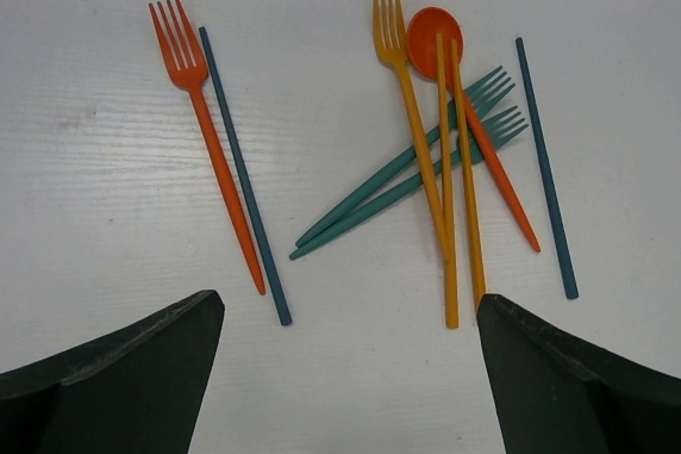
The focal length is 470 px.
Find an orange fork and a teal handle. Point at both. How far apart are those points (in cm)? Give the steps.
Orange fork: at (185, 63), depth ≈ 27.3 cm
Teal handle: at (412, 185), depth ≈ 29.7 cm
Gap in the image plane ≈ 15.3 cm
Depth gap = 29.7 - 27.3 = 2.4 cm
Total distance = √(gap in the image plane² + depth gap²) = √(15.3² + 2.4²) = 15.5 cm
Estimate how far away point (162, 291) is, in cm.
26.7
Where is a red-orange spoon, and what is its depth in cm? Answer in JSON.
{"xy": [431, 22], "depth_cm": 29.8}
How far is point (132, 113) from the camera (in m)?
0.269
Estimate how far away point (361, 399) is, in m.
0.287
